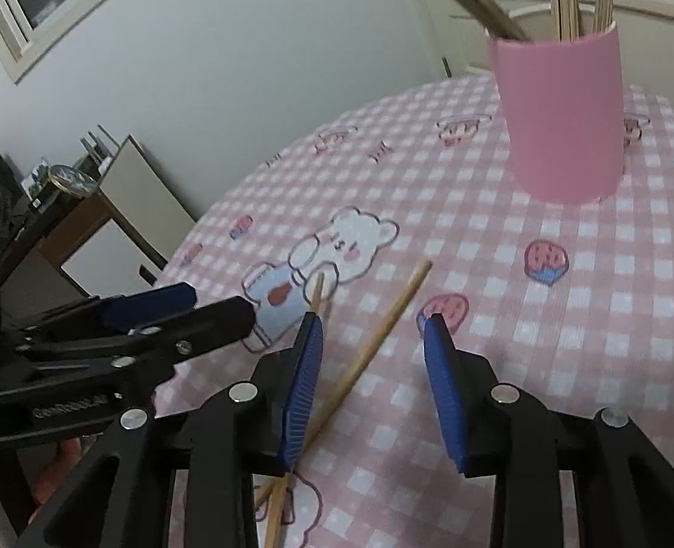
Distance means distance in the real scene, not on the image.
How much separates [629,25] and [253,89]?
143.9 centimetres

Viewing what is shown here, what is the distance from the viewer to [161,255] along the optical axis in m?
1.081

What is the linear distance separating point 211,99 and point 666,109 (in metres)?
1.549

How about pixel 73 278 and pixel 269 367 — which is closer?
pixel 269 367

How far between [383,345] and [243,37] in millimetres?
1506

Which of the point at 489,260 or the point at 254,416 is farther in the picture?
the point at 489,260

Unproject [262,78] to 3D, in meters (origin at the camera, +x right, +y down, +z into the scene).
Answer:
(-0.330, -0.810, 1.400)

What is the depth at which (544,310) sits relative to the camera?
17.0cm

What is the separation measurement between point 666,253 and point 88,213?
1.155 meters

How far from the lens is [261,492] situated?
0.174 meters

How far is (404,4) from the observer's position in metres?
1.350

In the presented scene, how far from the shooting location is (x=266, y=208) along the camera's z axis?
36.2 cm

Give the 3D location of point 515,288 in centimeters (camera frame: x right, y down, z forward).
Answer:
(9.6, 1.0, 18.7)

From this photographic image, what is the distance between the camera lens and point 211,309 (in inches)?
5.75

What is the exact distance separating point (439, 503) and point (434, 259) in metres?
0.144

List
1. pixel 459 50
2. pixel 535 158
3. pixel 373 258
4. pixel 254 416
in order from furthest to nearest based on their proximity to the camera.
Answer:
pixel 459 50
pixel 373 258
pixel 535 158
pixel 254 416

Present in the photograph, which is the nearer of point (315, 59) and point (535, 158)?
point (535, 158)

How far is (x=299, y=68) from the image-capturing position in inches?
55.90

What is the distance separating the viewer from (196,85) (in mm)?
1321

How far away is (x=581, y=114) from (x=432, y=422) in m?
0.174

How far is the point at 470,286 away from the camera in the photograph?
0.203 m

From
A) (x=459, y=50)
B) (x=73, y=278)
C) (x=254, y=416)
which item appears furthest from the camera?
(x=459, y=50)

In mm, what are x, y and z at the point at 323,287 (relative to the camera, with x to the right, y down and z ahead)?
(-9, 10, 256)
